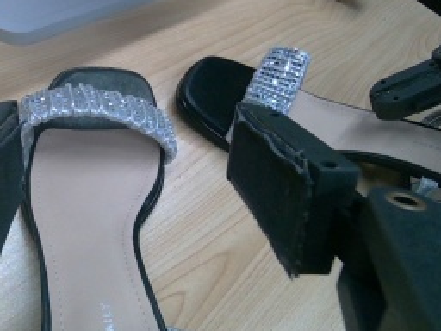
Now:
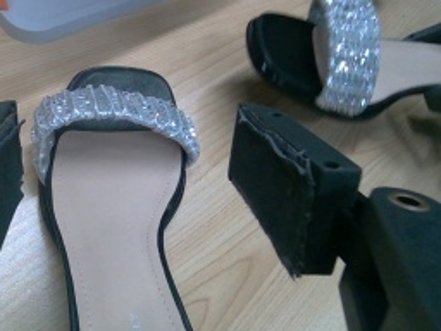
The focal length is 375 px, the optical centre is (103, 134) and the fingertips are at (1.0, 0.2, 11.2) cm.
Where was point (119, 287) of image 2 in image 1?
[92, 281]
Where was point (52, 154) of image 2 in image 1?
[32, 151]
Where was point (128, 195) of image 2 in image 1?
[105, 191]
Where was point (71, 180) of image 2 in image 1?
[50, 176]
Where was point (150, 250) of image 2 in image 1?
[125, 245]
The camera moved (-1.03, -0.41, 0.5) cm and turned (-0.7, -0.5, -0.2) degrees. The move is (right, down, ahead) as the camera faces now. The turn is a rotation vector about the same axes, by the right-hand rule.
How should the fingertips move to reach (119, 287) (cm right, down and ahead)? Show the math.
In image 1: (92, 281)
Lens distortion: small
Corrected for the turn = (92, 281) rotated by (0.7, 0.5, 0.2) degrees = (95, 276)
Shift in x = 95 - 119 = -24 px
Pixels from centre = 95 - 103 = -8 px
Depth = (focal length × move right - pixels from centre × move ahead) / shift = (375 × (-1.03) - (-8) × 0.5) / (-24) = (-386.25 - (-4)) / (-24) = -382.25 / (-24) = 15.9 cm
Right of the camera = (x - centre x) × depth / focal length = (119 - 103) × 15.9 / 375 = 0.7 cm
Down from the camera = (y - centre y) × depth / focal length = (287 - 134) × 15.9 / 375 = 6.5 cm
From the fingertips = (right, down, depth) - fingertips = (0.7, 6.5, 15.9) - (1.0, 0.2, 11.2) = (-0.3, 6.3, 4.7) cm
Would the fingertips close on that exact spot? no
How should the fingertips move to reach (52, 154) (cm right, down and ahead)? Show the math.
In image 1: (32, 151)
Lens distortion: small
Corrected for the turn = (32, 151) rotated by (0.7, 0.5, 0.2) degrees = (35, 146)
Shift in x = 35 - 52 = -17 px
Pixels from centre = 35 - 103 = -68 px
Depth = (focal length × move right - pixels from centre × move ahead) / shift = (375 × (-1.03) - (-68) × 0.5) / (-17) = (-386.25 - (-34)) / (-17) = -352.25 / (-17) = 20.7 cm
Right of the camera = (x - centre x) × depth / focal length = (52 - 103) × 20.7 / 375 = -2.8 cm
Down from the camera = (y - centre y) × depth / focal length = (154 - 134) × 20.7 / 375 = 1.1 cm
From the fingertips = (right, down, depth) - fingertips = (-2.8, 1.1, 20.7) - (1.0, 0.2, 11.2) = (-3.8, 0.9, 9.5) cm
Would the fingertips close on that exact spot? no
